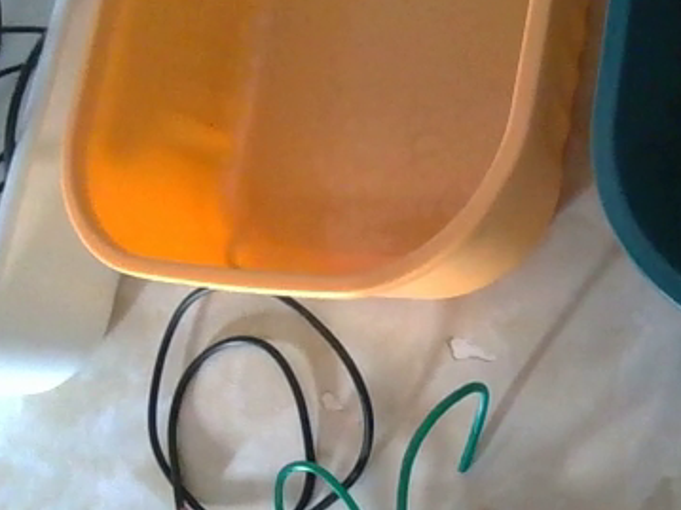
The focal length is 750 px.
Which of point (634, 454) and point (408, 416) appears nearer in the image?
point (634, 454)

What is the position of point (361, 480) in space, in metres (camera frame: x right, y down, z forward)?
(0.007, 0.075, 0.246)

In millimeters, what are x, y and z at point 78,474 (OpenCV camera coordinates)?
(-107, 91, 317)

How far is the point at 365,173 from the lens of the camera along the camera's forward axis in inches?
10.72

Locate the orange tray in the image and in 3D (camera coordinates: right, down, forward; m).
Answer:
(315,78), at (-0.008, -0.067, 0.296)

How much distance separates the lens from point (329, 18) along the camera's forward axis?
0.985 feet

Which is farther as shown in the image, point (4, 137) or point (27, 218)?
point (4, 137)

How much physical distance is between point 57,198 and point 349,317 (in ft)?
0.379

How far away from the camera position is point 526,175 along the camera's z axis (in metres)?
0.182

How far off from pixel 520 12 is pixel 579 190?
67 mm

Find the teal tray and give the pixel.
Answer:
(655, 213)

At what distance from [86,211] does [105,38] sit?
6.2 centimetres

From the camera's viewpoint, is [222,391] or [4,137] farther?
[4,137]

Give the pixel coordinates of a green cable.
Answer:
(404, 505)

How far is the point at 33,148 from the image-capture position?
0.919 feet

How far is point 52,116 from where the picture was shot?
28.2cm

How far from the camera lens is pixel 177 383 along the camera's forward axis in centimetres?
29.8

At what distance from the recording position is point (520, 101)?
174 mm

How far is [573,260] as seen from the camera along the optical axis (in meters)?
0.225

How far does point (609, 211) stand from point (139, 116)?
18.1 centimetres
